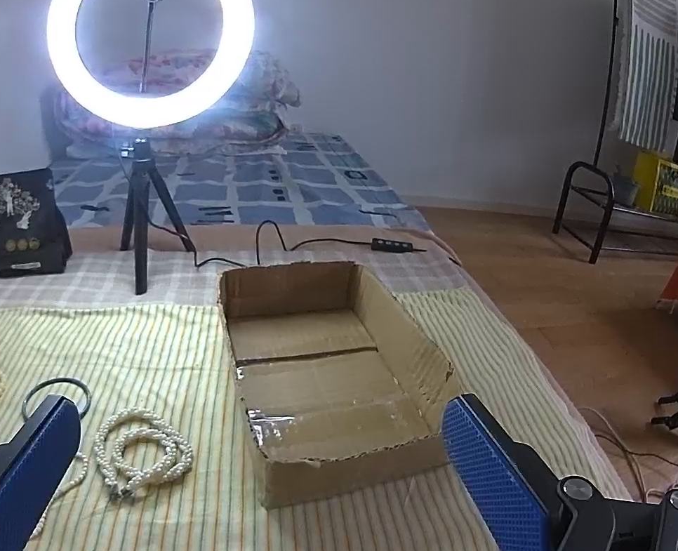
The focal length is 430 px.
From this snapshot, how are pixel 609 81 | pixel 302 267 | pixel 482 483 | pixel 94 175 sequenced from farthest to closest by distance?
pixel 609 81
pixel 94 175
pixel 302 267
pixel 482 483

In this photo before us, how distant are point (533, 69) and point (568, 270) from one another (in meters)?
0.967

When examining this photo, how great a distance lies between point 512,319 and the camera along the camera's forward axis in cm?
122.0

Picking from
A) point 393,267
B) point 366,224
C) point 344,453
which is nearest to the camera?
point 344,453

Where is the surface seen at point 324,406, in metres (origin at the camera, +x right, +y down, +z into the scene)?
(-0.011, 0.118, 0.380)

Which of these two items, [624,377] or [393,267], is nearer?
[393,267]

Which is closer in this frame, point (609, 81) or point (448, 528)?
point (448, 528)

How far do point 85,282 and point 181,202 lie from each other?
1.265 ft

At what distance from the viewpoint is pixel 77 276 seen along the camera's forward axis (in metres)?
0.524

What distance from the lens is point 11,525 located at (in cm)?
5.4

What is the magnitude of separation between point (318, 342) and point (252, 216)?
0.438 m

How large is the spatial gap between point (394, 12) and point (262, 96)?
83.1cm

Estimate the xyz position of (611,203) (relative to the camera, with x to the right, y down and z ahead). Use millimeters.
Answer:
(1186, -293, 1569)

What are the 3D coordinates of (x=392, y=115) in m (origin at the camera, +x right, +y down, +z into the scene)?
(0.250, -0.686, 1.781)

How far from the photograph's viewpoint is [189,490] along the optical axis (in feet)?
0.933

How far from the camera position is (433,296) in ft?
1.912

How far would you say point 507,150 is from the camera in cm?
195.3

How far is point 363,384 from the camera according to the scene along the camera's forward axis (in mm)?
415

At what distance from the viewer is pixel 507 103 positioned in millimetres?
1836

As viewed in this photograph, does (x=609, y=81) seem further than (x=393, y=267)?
Yes

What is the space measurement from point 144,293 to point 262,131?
864 mm

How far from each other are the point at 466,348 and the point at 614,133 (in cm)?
173.1

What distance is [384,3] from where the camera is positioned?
152.9cm
